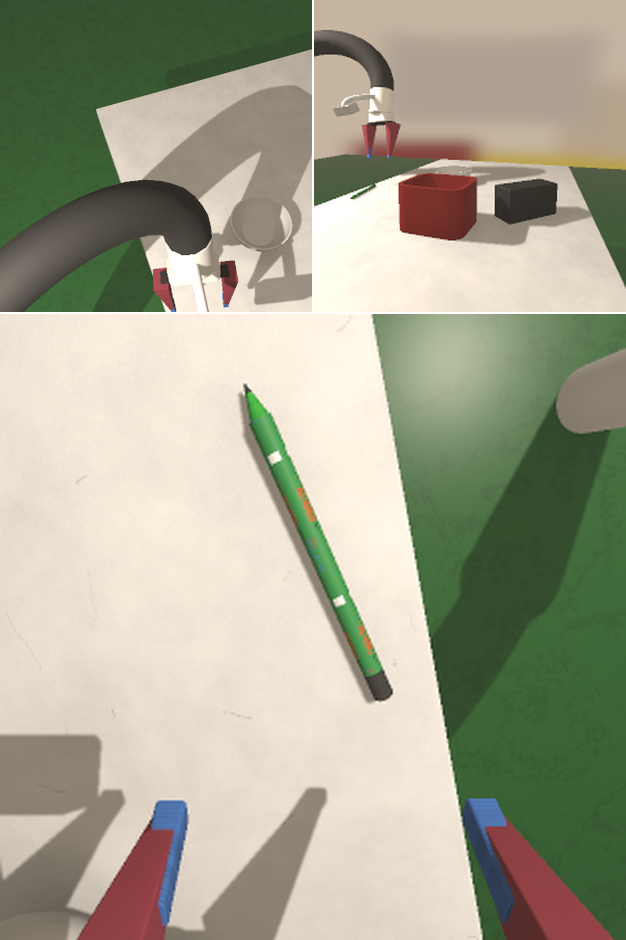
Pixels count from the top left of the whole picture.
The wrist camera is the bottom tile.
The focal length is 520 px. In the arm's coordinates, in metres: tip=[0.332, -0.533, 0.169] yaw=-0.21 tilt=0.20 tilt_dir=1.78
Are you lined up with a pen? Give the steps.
Pen: at (316, 544)
Where the gripper would land: (326, 690)
Offset right in the image: about -0.005 m
Offset up in the image: about 0.062 m
Image right, in the arm's axes = (cos(yaw), sin(yaw)) = (cos(-0.21), sin(-0.21)) = (0.978, -0.208)
Image up, in the arm's axes = (-sin(yaw), cos(yaw)) = (0.208, 0.978)
Move = offset right * image right + offset up * image up = -0.005 * (0.978, -0.208) + 0.062 * (0.208, 0.978) = (0.008, 0.062) m
Target = tip + move = (0.332, -0.533) + (0.008, 0.062) = (0.340, -0.471) m
Length of the move = sqrt(0.008^2 + 0.062^2) = 0.063 m
Lined up (within 0.02 m)? 0.063 >= 0.02, so no
